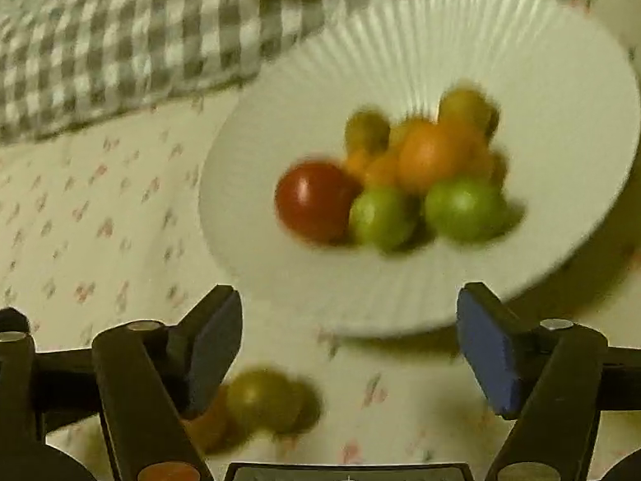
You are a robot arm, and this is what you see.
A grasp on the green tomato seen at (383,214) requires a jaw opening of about 3 cm.
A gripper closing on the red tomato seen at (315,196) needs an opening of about 3 cm.
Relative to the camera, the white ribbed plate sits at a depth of 28 cm.
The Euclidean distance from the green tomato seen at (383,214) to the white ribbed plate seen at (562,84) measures 11 cm.
